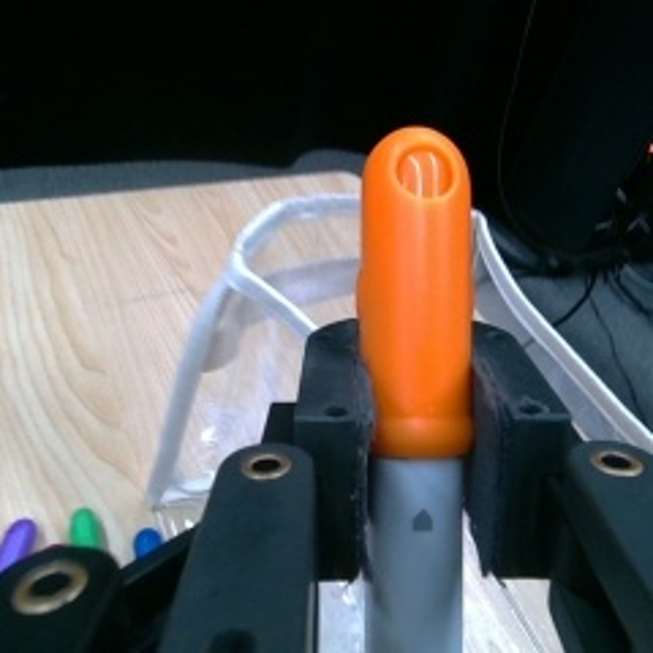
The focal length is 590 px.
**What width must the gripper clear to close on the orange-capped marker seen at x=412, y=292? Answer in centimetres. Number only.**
1.8

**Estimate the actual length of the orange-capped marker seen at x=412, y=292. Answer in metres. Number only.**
0.049

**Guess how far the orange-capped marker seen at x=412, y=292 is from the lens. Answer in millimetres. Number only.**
88

